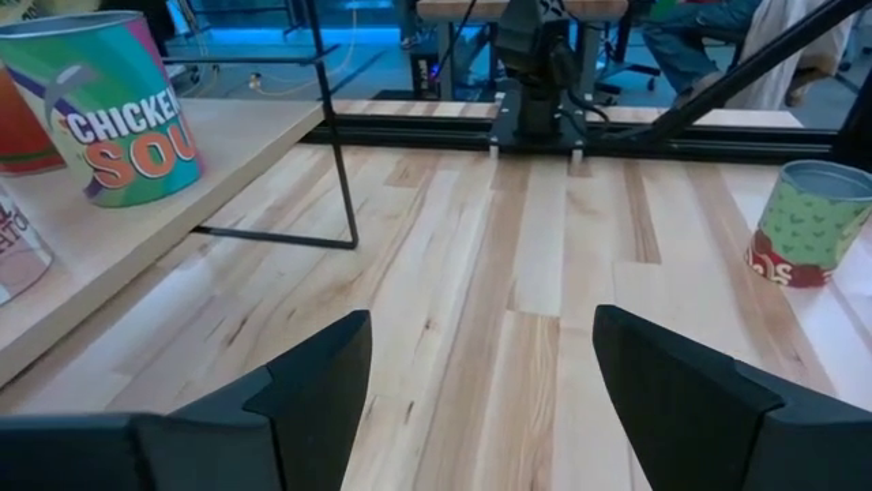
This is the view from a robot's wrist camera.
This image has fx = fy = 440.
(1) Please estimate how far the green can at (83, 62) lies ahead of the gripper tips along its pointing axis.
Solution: 11.7 cm
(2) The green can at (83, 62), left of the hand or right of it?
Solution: Left
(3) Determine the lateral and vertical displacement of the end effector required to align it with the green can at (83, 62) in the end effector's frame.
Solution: Left: 17.2 cm, then up: 6.8 cm
